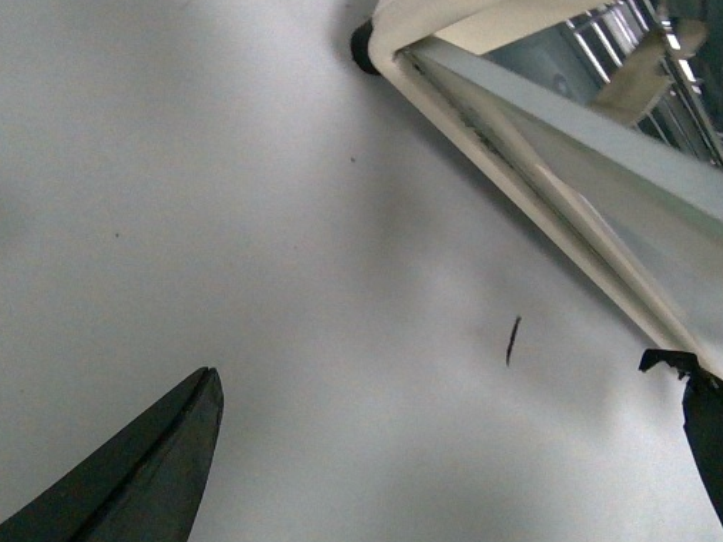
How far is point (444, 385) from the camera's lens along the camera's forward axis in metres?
0.21

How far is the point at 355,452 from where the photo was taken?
18.1 centimetres

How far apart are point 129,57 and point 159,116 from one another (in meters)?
0.02

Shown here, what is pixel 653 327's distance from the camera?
10.47 inches

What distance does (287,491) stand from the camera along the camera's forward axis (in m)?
0.16

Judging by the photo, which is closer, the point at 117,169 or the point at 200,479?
the point at 200,479

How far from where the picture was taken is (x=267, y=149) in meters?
0.17

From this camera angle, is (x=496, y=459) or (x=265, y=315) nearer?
(x=265, y=315)

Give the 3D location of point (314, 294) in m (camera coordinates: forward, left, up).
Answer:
(0.178, 0.014, -0.007)

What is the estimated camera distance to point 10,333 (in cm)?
12.4

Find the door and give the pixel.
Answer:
(676, 258)

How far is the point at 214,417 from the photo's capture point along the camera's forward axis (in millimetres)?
101

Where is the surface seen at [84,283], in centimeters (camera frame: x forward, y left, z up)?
(13.5, 6.4, -0.3)

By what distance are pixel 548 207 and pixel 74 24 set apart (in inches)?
6.15

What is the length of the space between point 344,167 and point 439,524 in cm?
12.9

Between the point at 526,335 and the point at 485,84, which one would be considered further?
the point at 526,335

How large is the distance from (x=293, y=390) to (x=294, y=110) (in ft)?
0.28

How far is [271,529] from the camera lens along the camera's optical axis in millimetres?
159
